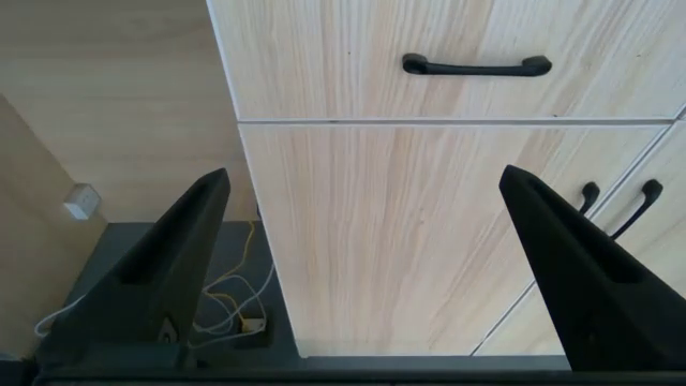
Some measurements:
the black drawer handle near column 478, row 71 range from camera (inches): 13
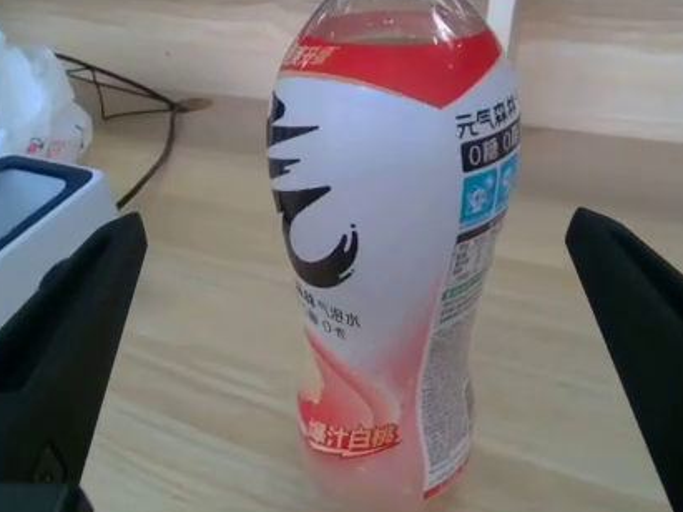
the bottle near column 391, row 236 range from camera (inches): 5
